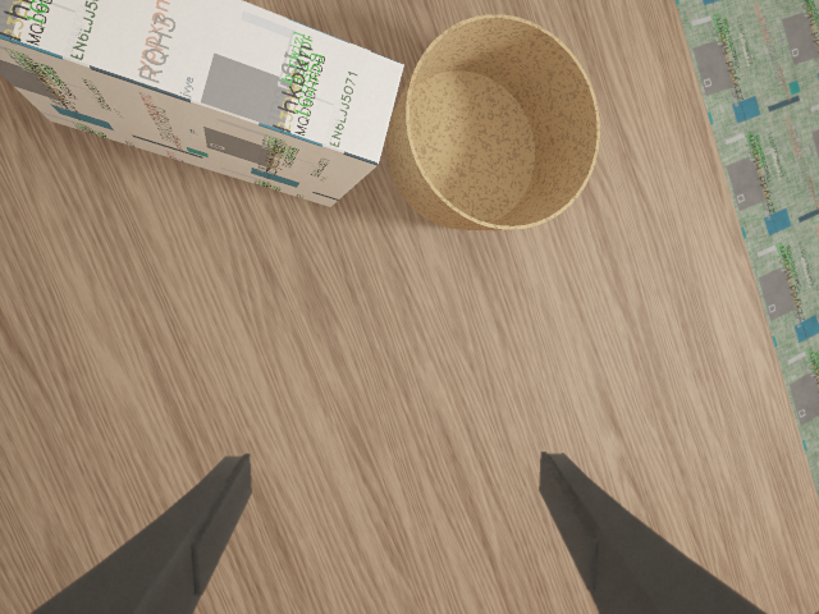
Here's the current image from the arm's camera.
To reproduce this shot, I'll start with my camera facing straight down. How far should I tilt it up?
17°
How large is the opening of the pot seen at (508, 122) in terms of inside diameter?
0.126 metres
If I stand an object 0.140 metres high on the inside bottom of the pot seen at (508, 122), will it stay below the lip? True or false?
false
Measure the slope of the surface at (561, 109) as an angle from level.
84°
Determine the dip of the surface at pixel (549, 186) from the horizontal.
84°
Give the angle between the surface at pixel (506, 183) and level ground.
0°
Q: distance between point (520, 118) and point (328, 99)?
0.215 metres
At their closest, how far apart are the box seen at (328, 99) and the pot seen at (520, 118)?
0.019 metres
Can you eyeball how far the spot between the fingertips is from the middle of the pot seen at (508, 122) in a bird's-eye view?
0.194 metres
